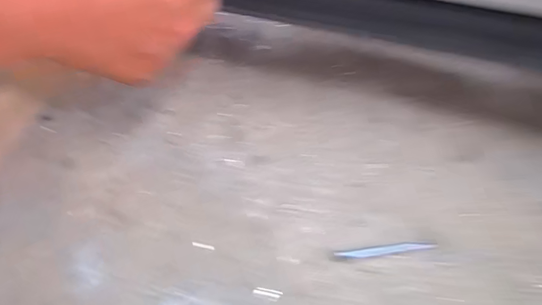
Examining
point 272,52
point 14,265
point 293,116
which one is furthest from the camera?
point 272,52

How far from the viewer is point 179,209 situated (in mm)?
234

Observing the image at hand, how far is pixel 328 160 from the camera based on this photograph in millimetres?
261

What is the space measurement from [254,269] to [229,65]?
168 millimetres

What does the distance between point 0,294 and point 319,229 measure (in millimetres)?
179

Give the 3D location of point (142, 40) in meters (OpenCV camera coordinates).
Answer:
(-0.064, -0.055, 0.178)

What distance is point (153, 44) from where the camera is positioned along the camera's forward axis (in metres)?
0.182

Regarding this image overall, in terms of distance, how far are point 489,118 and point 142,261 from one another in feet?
0.795

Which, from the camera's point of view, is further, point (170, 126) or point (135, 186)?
point (170, 126)

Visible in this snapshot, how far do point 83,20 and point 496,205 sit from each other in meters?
0.243

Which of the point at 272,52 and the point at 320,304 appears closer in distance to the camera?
the point at 320,304

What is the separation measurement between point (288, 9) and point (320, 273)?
165mm

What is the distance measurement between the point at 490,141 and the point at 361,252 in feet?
0.387

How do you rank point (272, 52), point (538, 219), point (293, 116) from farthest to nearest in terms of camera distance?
point (272, 52)
point (293, 116)
point (538, 219)

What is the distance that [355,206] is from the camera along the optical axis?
0.238 m

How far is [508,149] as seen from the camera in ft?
0.858

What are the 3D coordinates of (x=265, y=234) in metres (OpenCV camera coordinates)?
(-0.004, 0.047, 0.227)

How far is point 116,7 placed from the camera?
164mm

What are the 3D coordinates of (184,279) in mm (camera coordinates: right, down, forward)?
(-48, 68, 210)

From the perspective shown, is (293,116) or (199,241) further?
(293,116)

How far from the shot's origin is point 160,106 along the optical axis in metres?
0.282

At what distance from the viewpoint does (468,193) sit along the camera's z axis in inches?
9.57

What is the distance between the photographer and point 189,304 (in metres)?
0.202
